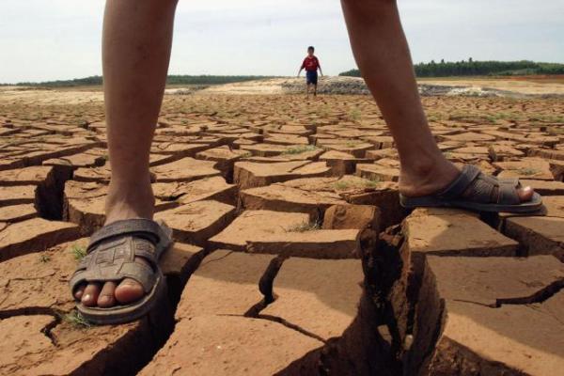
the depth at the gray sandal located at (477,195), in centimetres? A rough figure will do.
111 cm
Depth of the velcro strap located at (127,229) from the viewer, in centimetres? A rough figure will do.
92 cm
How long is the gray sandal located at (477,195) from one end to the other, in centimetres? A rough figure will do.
21 cm
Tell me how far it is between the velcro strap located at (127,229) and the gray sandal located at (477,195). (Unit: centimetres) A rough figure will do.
52 cm
